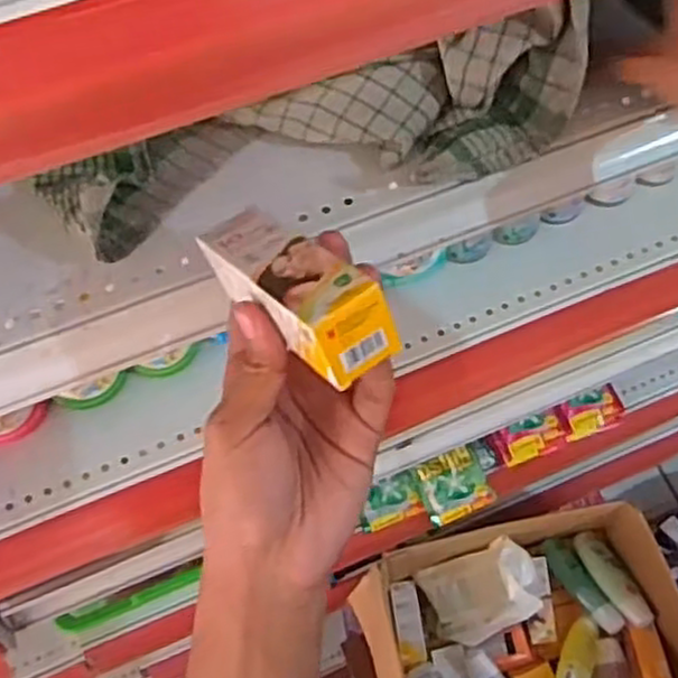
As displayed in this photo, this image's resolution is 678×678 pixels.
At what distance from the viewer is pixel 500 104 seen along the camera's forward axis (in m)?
0.429

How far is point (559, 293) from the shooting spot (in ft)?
1.873

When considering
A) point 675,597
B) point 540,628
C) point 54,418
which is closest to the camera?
point 54,418

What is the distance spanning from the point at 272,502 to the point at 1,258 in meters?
0.197

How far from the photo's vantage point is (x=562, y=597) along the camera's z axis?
99.7cm

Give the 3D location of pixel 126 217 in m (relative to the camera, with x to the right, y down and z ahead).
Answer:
(-0.106, -0.060, 0.427)

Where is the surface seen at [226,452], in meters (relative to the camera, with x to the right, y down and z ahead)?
(-0.045, 0.046, 0.330)

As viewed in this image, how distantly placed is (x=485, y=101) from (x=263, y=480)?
217mm

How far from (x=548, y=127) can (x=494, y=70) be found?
0.039 meters

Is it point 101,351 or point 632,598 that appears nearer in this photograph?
point 101,351

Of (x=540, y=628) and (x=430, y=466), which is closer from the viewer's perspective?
(x=430, y=466)

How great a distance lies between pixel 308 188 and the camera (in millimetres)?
437

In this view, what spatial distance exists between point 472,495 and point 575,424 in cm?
14.0

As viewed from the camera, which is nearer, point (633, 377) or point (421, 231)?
point (421, 231)

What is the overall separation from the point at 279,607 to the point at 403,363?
24.1 centimetres

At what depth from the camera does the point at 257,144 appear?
0.449 m

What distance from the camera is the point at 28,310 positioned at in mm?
410

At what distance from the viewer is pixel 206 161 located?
44.4cm

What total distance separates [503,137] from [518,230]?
0.181 m

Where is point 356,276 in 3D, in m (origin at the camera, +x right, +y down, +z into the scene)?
(0.007, -0.023, 0.303)

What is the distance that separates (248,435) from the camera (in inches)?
13.00

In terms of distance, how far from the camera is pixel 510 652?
3.109 ft

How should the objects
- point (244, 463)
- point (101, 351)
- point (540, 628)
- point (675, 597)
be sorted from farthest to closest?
1. point (540, 628)
2. point (675, 597)
3. point (101, 351)
4. point (244, 463)
